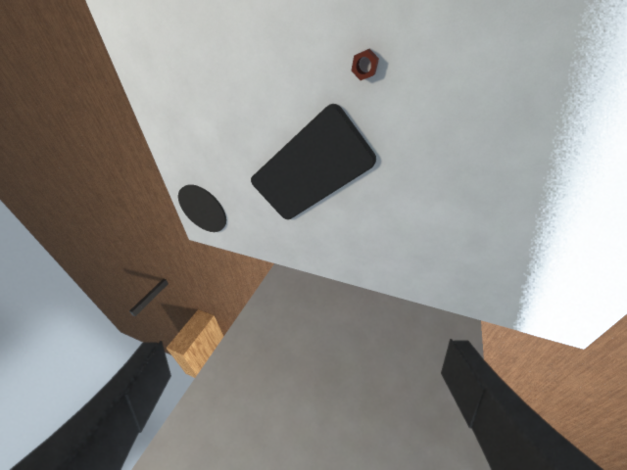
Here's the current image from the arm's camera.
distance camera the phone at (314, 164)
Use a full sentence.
The distance between the lens and the phone at (314, 164) is 29.9 cm.
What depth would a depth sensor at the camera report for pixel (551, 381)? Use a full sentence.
In camera coordinates, pixel (551, 381) has a depth of 168.0 cm.
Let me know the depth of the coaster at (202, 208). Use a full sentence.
Relative to the camera, the coaster at (202, 208) sits at a depth of 42.8 cm.
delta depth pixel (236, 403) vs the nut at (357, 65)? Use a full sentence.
Taking the nut at (357, 65) as the reference, pixel (236, 403) is farther away by 36.5 cm.
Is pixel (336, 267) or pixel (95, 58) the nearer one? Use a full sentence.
Comparing pixel (336, 267) with pixel (95, 58), the nearer to the camera is pixel (336, 267).
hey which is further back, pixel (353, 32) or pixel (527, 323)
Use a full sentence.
Of pixel (353, 32) and pixel (527, 323), the one sitting further away is pixel (527, 323).
